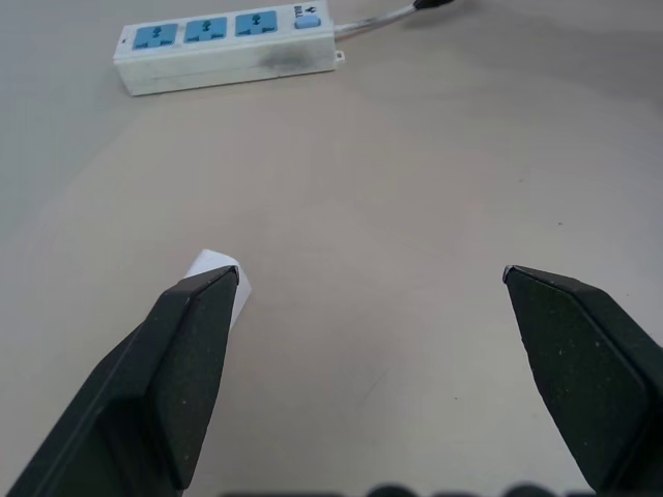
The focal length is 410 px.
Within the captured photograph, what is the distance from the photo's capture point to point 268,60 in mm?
323

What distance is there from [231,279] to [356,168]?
189 mm

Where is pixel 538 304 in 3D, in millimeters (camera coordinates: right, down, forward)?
(44, 12, 88)

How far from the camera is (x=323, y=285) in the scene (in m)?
0.227

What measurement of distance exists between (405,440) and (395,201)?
137 millimetres

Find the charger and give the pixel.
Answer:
(212,261)

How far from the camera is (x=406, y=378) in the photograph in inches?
7.68

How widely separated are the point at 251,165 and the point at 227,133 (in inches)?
1.68

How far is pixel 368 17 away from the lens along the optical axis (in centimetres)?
37.3

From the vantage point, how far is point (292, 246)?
243 mm

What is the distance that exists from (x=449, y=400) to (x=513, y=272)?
10.7 cm

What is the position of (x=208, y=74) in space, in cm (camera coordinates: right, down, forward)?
(-9.7, -14.0, 32.8)

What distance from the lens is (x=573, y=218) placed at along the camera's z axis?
0.785 ft

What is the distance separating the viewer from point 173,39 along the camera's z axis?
1.042 ft

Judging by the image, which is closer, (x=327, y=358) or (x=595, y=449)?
(x=595, y=449)

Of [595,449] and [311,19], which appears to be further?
[311,19]

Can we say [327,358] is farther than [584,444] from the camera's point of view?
Yes

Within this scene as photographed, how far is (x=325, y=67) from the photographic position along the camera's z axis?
1.094ft
